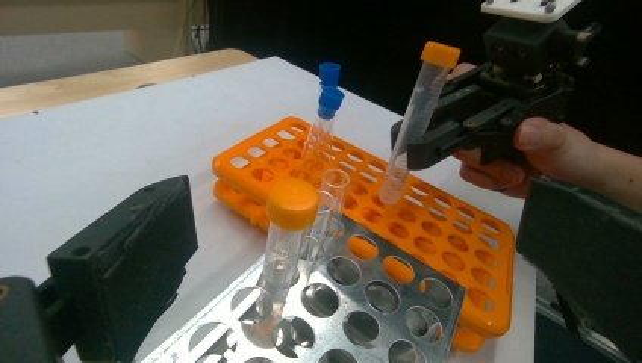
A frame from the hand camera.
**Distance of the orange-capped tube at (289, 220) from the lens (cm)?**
Roughly 12.5 cm.

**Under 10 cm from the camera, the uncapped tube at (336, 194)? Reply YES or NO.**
NO

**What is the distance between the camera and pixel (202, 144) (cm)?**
Roughly 35.8 cm.

